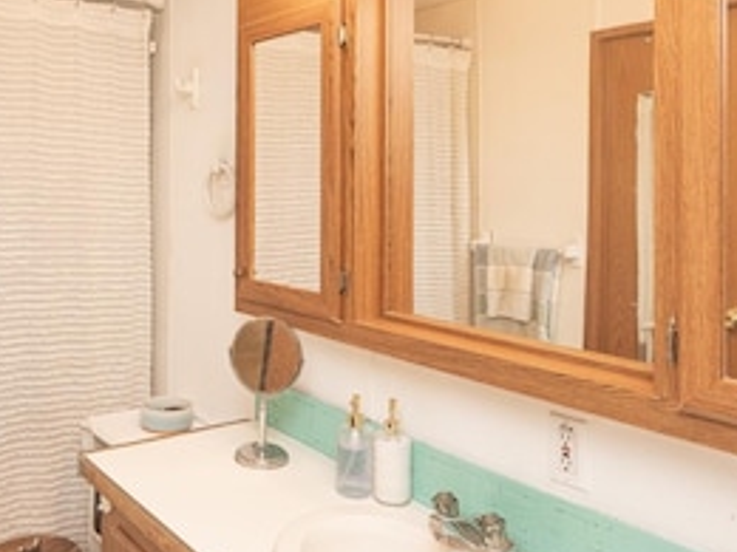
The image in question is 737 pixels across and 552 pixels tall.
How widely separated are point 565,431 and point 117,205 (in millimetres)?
1556

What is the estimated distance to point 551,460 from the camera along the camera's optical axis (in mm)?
1376

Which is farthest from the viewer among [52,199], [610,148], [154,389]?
[154,389]

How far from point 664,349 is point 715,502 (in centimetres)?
25

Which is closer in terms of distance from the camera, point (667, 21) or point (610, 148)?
point (667, 21)

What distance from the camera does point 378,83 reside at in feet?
4.97

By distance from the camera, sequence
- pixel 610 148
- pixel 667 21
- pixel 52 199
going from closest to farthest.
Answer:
pixel 667 21, pixel 610 148, pixel 52 199

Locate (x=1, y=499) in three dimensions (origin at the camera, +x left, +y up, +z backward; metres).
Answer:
(1.15, -0.69, -2.11)

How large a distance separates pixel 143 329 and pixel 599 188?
1632mm

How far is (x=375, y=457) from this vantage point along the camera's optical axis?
5.12 ft

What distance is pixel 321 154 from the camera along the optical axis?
5.30ft

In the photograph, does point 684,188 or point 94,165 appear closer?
point 684,188

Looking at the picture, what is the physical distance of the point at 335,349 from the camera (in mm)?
1771

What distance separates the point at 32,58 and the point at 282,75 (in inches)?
35.6

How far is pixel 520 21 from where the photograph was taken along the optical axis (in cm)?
136

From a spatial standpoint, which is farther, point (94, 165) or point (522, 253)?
point (94, 165)

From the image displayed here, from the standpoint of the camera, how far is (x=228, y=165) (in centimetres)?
203

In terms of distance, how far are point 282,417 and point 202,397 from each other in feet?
1.42

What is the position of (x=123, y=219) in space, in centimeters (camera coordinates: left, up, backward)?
(85, 20, -226)

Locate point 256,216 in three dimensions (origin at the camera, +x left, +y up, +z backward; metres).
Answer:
(0.31, 0.16, -1.80)

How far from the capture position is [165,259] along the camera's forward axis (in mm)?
2368

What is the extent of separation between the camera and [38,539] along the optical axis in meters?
2.14

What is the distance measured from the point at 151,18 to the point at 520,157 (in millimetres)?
1494
